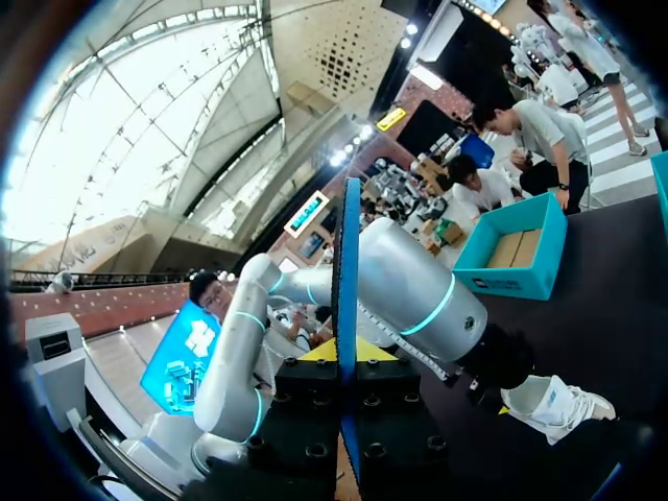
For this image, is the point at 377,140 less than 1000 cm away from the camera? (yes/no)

Yes

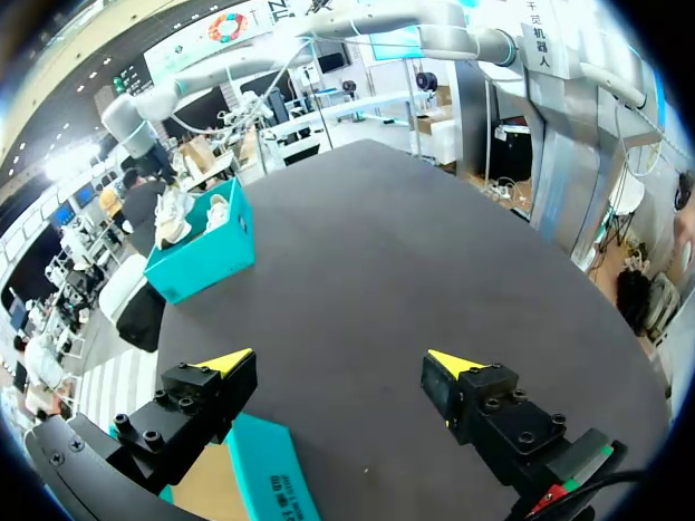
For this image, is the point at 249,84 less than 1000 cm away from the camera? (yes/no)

Yes

